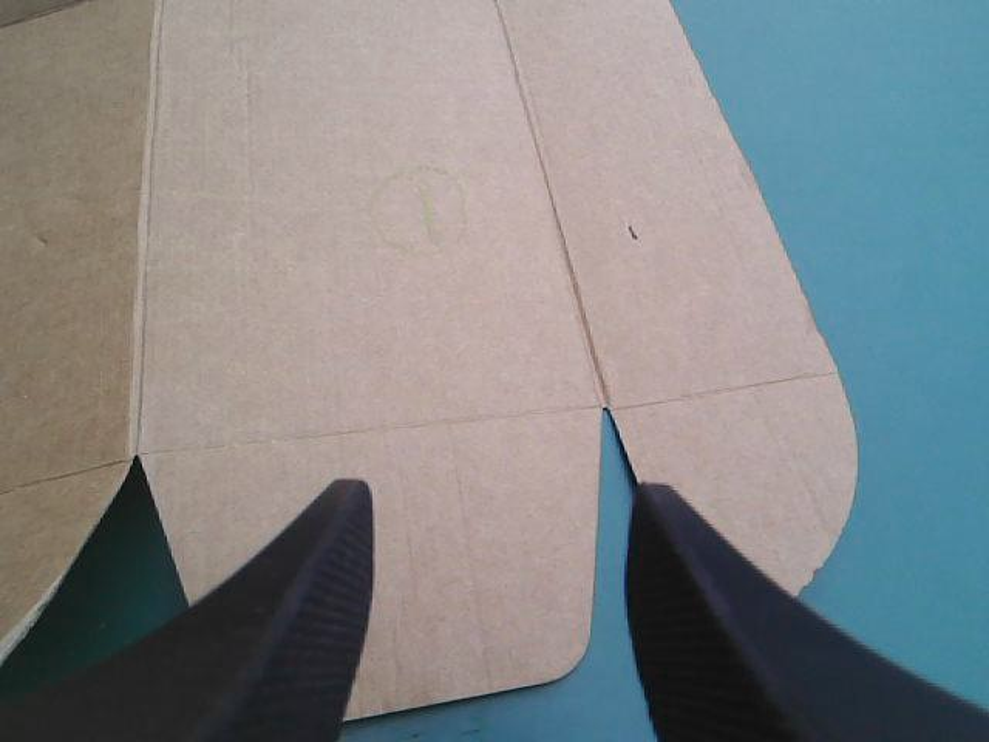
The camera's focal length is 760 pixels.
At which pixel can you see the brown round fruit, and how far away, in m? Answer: not in frame
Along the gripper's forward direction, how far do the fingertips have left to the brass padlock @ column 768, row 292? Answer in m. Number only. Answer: not found
